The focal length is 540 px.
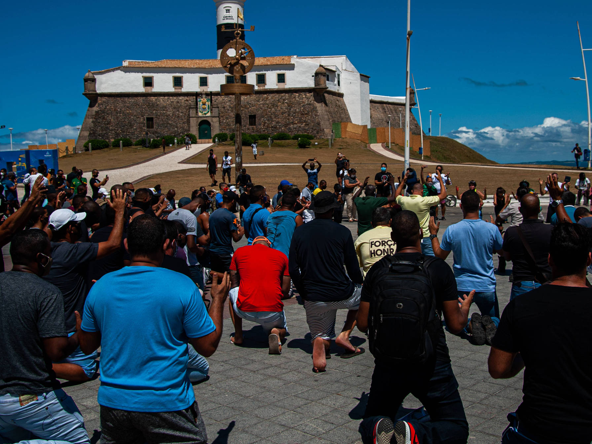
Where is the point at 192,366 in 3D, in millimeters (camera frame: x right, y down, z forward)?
(-952, 1318, 4930)

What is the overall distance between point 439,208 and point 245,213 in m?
13.3

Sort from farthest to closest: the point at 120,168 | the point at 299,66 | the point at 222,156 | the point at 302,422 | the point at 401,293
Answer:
the point at 299,66
the point at 222,156
the point at 120,168
the point at 302,422
the point at 401,293

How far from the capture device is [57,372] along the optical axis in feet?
14.9

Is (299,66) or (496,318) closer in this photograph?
(496,318)

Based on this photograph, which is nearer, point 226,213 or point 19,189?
point 226,213

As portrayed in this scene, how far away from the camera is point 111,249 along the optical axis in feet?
14.7

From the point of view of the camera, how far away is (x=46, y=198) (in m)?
11.8

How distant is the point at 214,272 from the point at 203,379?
2.78m

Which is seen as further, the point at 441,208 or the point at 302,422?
the point at 441,208

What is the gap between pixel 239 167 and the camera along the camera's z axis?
28467 millimetres

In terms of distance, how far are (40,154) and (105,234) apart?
2937 centimetres

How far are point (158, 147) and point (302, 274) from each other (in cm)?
4949

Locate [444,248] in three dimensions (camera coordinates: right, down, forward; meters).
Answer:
(1.60, 0.29, 6.01)

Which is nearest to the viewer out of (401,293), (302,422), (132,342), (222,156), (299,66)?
(132,342)

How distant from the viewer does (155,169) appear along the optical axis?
111 ft

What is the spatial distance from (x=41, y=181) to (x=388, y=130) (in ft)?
185

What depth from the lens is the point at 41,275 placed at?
3352 mm

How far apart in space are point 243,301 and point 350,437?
2259 mm

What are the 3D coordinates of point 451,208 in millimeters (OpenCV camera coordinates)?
(6435, -554, 23061)

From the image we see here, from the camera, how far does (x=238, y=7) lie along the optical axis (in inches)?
2397

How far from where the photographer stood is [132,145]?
55.2 meters

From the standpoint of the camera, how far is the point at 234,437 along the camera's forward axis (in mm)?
4084
